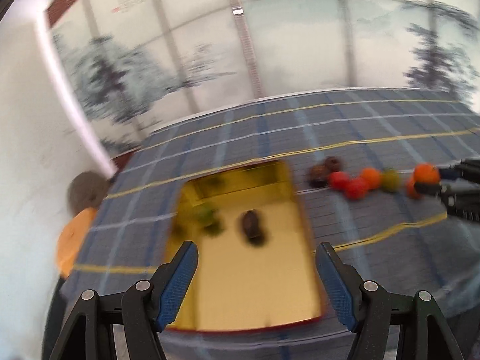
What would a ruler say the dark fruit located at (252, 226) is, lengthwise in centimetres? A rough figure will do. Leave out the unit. 5
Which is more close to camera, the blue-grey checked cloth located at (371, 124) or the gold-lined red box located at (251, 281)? gold-lined red box
